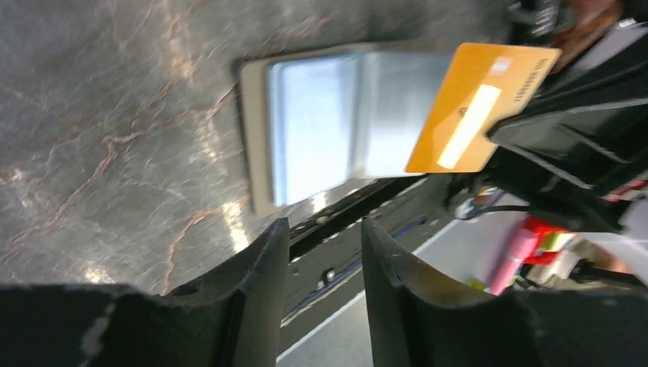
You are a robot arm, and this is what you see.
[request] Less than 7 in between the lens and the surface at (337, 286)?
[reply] No
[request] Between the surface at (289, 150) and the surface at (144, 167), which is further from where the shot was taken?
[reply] surface at (289, 150)
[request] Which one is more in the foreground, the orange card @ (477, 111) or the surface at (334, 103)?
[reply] orange card @ (477, 111)
